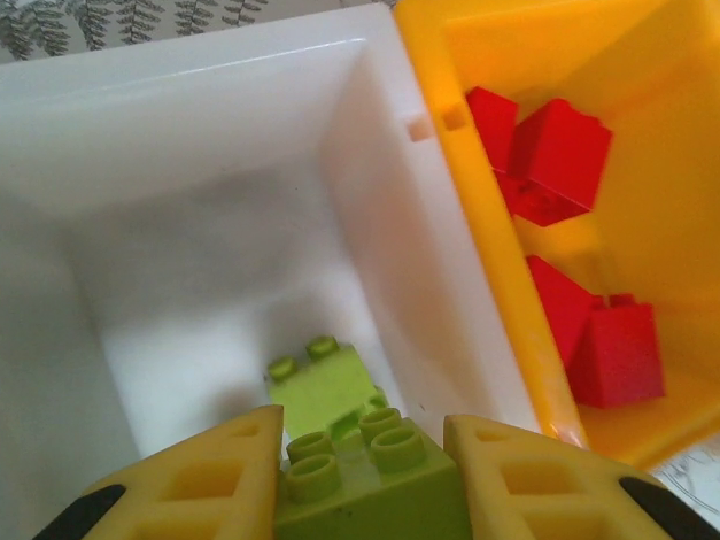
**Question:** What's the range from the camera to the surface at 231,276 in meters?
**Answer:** About 0.172 meters

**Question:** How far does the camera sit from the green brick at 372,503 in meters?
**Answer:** About 0.069 meters

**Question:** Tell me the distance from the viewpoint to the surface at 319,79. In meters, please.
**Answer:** About 0.125 meters

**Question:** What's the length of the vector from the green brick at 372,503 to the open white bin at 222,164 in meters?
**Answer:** About 0.136 meters

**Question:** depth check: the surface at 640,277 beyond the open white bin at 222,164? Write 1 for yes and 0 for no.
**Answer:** 1

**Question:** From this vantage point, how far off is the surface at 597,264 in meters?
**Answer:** About 0.214 meters

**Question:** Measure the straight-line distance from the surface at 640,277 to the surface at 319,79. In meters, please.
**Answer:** About 0.170 meters

